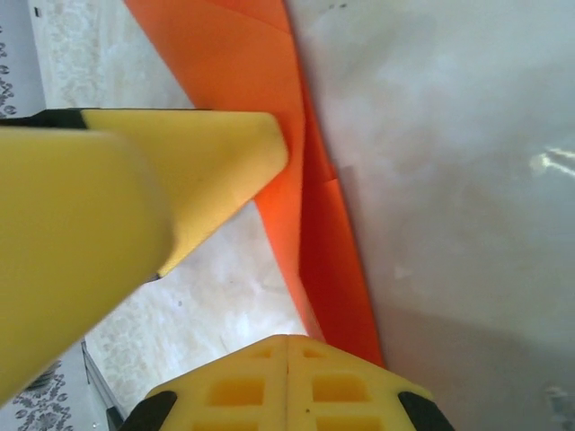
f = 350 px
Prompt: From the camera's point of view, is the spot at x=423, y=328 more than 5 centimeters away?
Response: yes

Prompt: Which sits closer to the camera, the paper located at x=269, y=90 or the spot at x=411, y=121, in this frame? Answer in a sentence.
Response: Comparing the paper located at x=269, y=90 with the spot at x=411, y=121, the nearer to the camera is the spot at x=411, y=121.

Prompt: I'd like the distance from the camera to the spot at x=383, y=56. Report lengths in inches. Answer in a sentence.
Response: Along the camera's viewing axis, the spot at x=383, y=56 is 3.2 inches out.

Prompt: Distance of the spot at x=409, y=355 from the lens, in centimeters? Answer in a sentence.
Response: The spot at x=409, y=355 appears at a camera distance of 8.6 centimeters.

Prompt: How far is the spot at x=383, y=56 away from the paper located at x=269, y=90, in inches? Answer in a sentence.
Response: The segment joining the spot at x=383, y=56 and the paper located at x=269, y=90 has a length of 1.5 inches.

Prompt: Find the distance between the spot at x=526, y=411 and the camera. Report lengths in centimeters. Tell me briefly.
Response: The spot at x=526, y=411 is at a depth of 6.7 centimeters.

